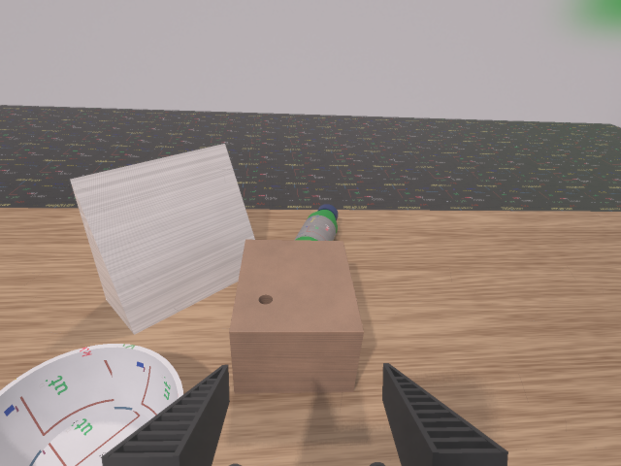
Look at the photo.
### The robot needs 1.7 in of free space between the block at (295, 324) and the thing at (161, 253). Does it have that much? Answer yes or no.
no

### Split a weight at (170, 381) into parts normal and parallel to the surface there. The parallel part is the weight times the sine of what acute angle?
approximately 78°

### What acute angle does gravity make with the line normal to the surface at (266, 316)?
approximately 0°

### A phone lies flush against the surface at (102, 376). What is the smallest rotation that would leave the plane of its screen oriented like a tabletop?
approximately 70°

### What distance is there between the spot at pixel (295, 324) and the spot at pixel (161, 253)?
approximately 6.7 in

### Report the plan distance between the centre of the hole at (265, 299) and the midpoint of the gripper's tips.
approximately 5.2 in

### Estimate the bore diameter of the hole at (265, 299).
approximately 0.4 in

